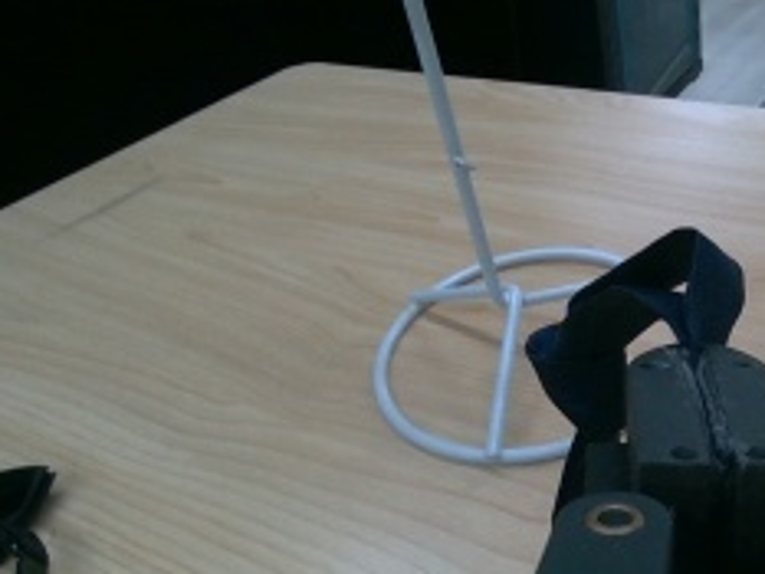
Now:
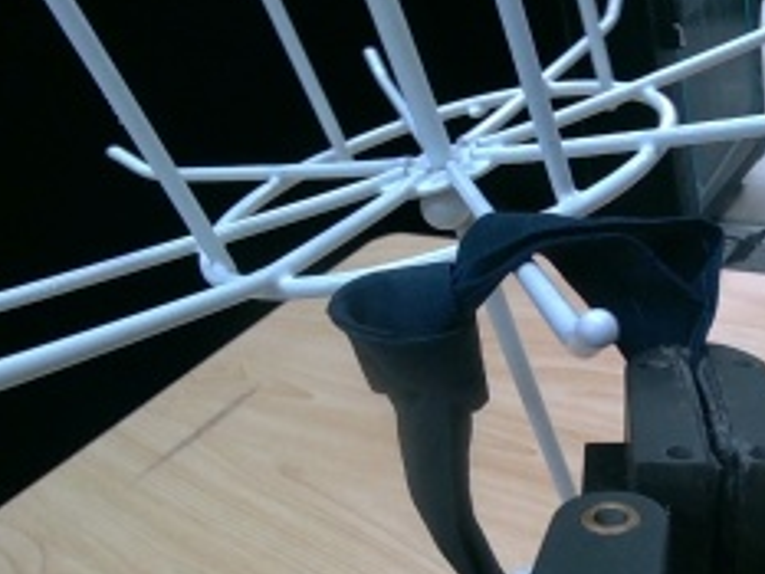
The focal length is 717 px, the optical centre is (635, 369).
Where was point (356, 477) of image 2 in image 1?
[263, 238]
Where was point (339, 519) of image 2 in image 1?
[246, 268]
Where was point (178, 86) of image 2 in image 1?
out of view
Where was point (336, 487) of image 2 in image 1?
[244, 245]
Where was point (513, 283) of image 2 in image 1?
[428, 101]
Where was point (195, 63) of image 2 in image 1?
out of view
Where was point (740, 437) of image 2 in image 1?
on the gripper
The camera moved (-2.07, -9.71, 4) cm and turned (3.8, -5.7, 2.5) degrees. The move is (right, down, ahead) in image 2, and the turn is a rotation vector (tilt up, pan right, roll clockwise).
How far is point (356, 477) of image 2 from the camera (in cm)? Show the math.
Same point in image 1: (263, 238)
Lens distortion: small
Without the rotation = (263, 238) rotated by (-3.8, 5.7, -2.5) degrees = (348, 305)
Shift in y = 305 - 477 = -172 px
Pixels from centre = 305 - 369 = -64 px
Depth = (focal length * move down - pixels from centre * move ahead) / shift = (717 * (-9.71) - (-64) * 4) / (-172) = (-6962.07 - (-256)) / (-172) = -6706.07 / (-172) = 39.0 cm
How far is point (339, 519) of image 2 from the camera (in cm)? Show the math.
Same point in image 1: (246, 268)
Lens distortion: small
Without the rotation = (246, 268) rotated by (-3.8, 5.7, -2.5) degrees = (333, 334)
Shift in y = 334 - 519 = -185 px
Pixels from centre = 334 - 369 = -35 px
Depth = (focal length * move down - pixels from centre * move ahead) / shift = (717 * (-9.71) - (-35) * 4) / (-185) = (-6962.07 - (-140)) / (-185) = -6822.07 / (-185) = 36.9 cm
